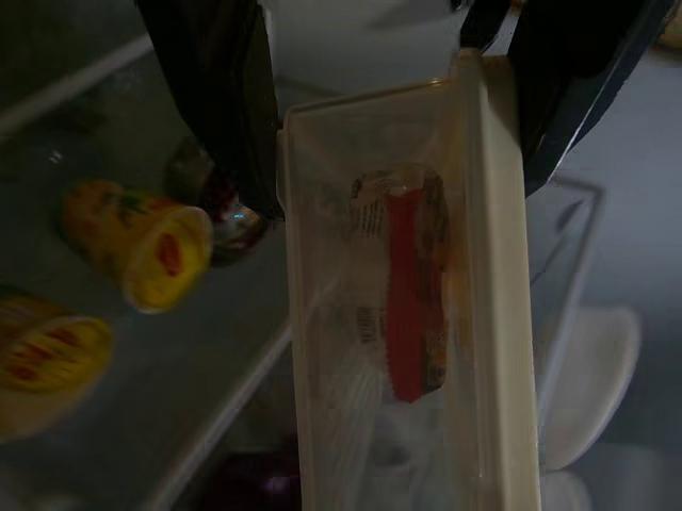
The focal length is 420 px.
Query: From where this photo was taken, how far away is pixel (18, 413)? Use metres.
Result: It's about 0.29 metres away.
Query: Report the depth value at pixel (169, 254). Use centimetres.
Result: I'd say 37 centimetres.
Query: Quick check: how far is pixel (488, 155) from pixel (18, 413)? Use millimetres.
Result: approx 349 millimetres
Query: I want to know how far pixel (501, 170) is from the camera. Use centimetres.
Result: Roughly 8 centimetres.
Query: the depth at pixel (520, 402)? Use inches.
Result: Somewhere near 3 inches.
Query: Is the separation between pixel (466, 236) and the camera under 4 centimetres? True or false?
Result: False.
